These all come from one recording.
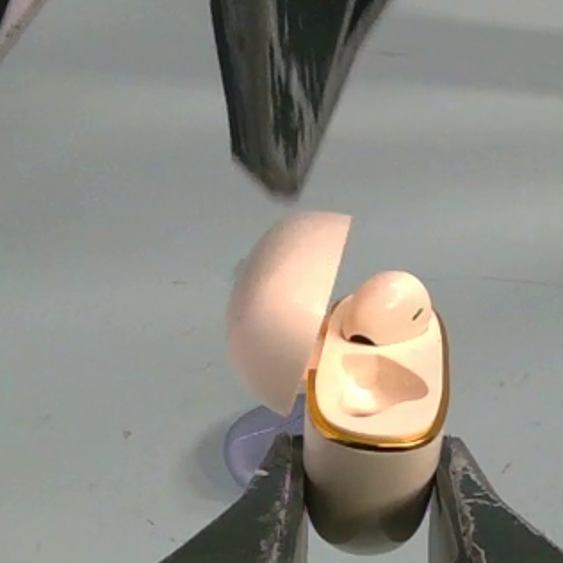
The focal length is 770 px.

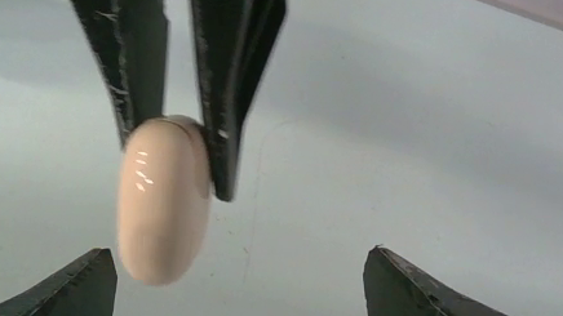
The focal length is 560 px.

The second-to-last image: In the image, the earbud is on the right.
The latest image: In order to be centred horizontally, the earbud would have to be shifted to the right.
